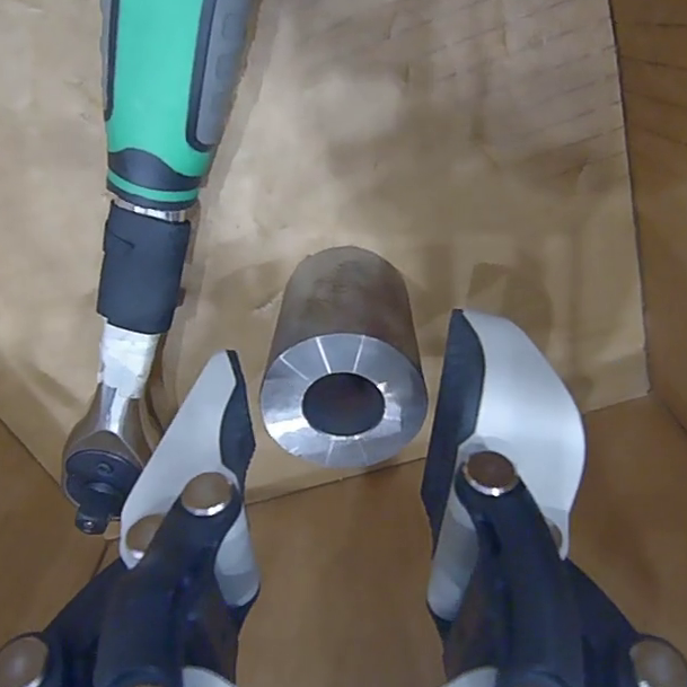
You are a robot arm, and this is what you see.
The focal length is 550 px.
The vector from the short hollow metal cylinder at (342, 398) to the green-handled ratchet wrench at (175, 17) has a length of 8.9cm.
Measured across, the short hollow metal cylinder comes to 3.3cm.
The longest visible dimension of the short hollow metal cylinder is 6.0cm.
